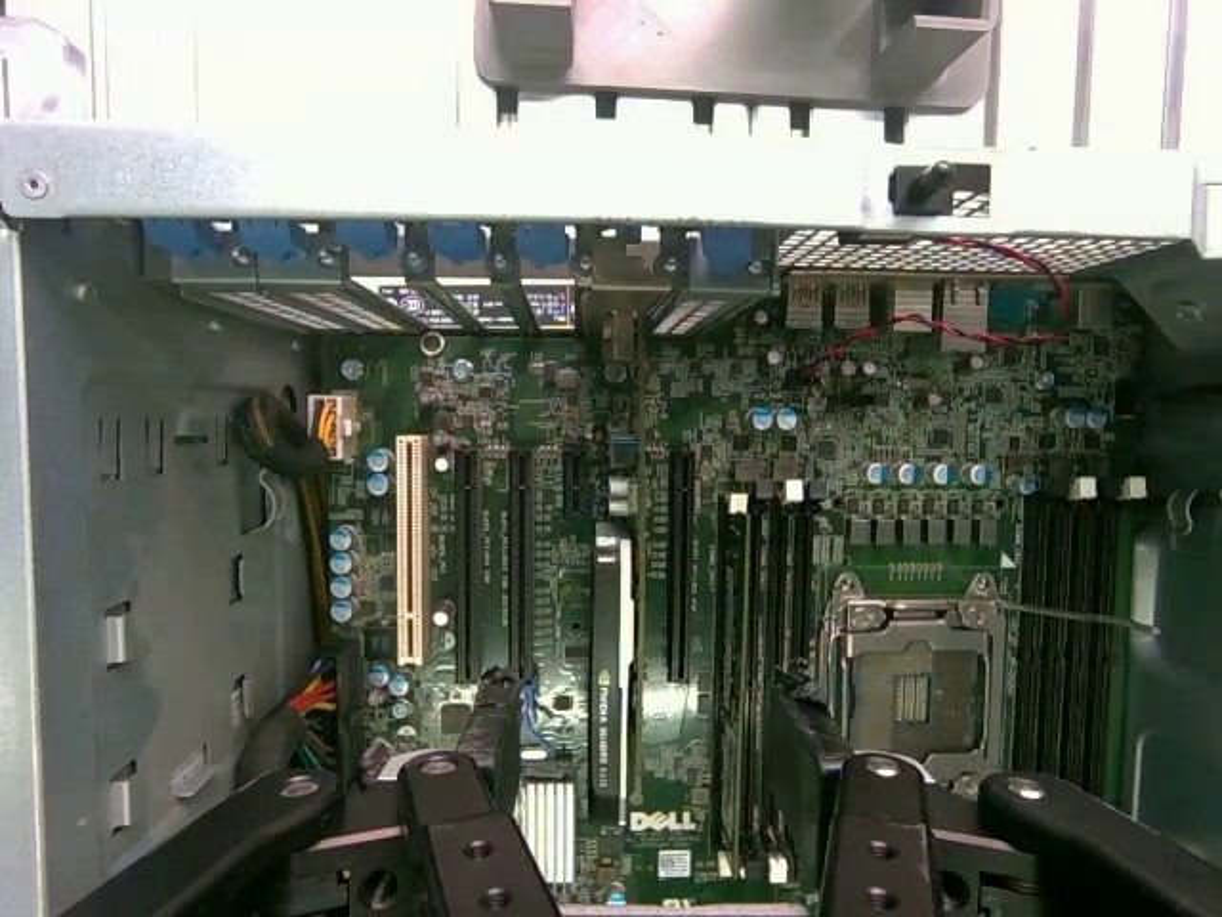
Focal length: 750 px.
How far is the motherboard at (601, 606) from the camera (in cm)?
29.6
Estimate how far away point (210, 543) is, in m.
0.215
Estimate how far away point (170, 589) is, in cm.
19.4
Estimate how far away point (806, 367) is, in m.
0.278
